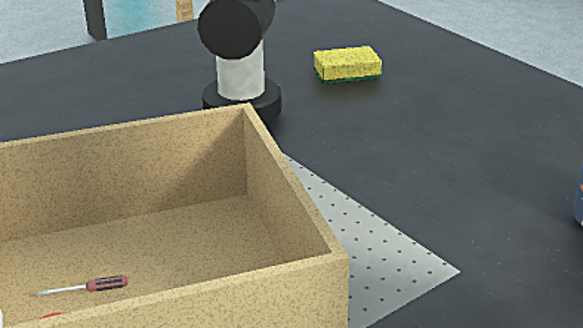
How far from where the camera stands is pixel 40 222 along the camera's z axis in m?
0.84

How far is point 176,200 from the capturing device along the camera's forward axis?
883 millimetres

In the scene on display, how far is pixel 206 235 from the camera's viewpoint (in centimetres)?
84.2

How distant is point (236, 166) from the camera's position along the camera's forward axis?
88.6 centimetres

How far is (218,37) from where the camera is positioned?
998 mm
